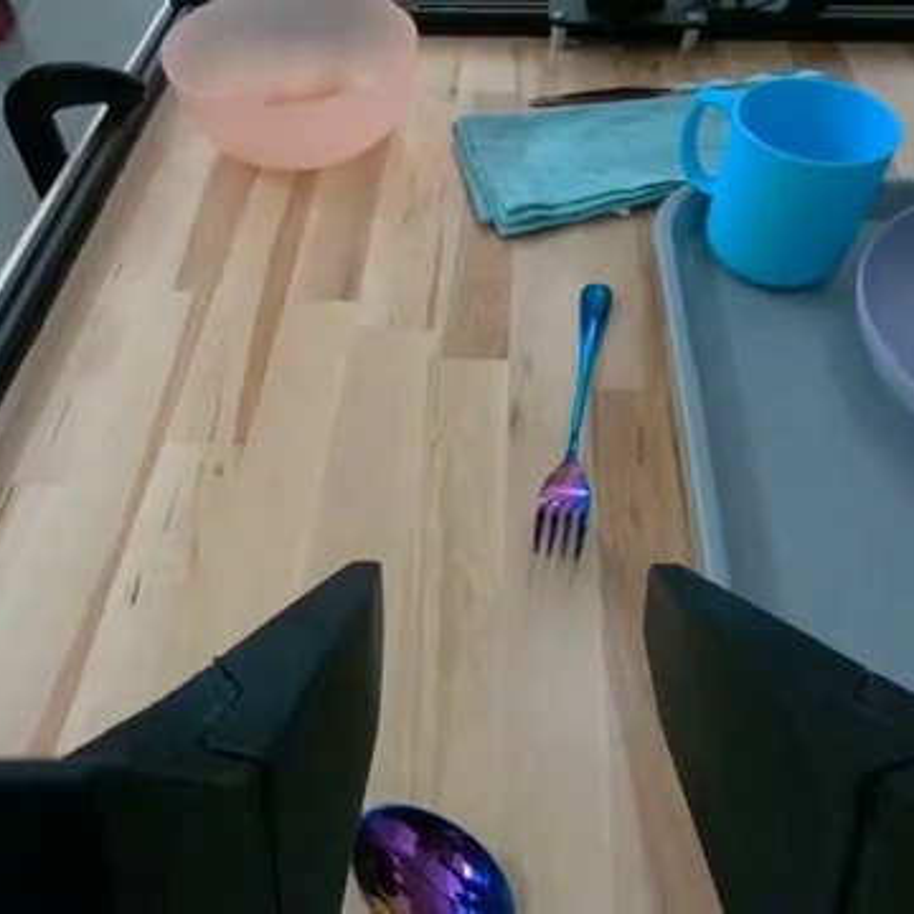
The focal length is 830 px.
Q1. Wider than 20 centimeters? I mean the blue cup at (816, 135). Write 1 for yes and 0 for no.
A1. 0

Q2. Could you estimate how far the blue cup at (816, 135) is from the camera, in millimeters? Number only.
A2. 465

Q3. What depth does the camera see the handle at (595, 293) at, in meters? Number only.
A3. 0.486

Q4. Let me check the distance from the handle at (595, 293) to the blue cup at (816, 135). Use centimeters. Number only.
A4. 15.1

